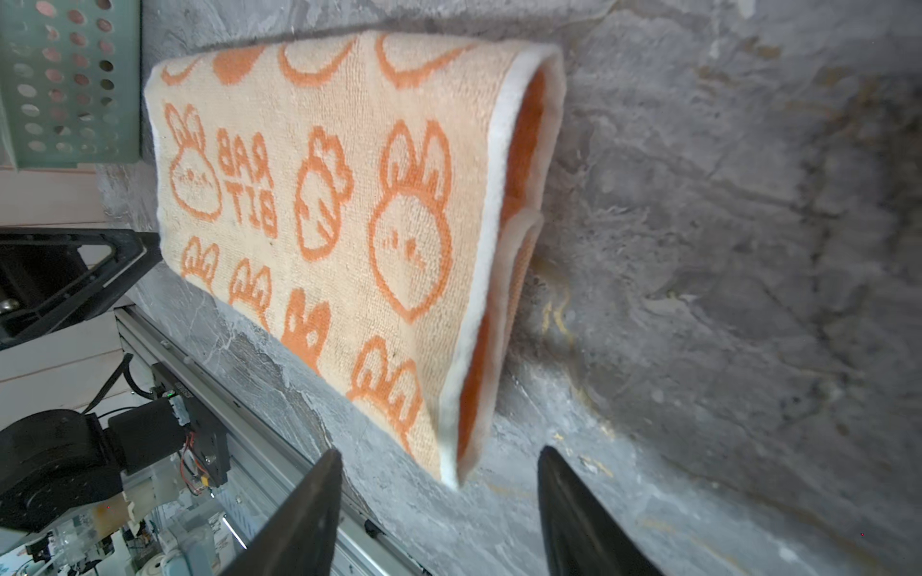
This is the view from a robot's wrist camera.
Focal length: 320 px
In the camera picture, the jaws need to travel toward the bunny towel near 349,199 by going up.
With respect to the fingers, the bunny towel near 349,199 is located on the left.
Looking down the gripper's axis, the fingertips are behind the bunny towel near 349,199 by 6.5 cm.
